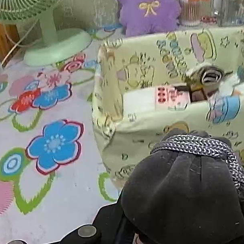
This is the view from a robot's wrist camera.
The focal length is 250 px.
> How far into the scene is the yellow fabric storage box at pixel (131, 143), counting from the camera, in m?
About 0.192m.
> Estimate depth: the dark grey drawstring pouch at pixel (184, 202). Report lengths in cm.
About 8.3cm.
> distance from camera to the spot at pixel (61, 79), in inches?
About 17.8in.
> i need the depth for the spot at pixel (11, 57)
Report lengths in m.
About 0.648m.
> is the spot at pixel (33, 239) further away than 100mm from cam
Yes.
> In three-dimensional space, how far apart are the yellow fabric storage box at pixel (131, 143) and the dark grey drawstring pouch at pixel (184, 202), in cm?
About 11.1cm.
